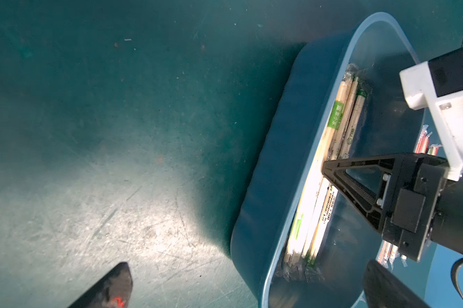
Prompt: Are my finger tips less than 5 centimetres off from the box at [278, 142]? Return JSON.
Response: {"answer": false}

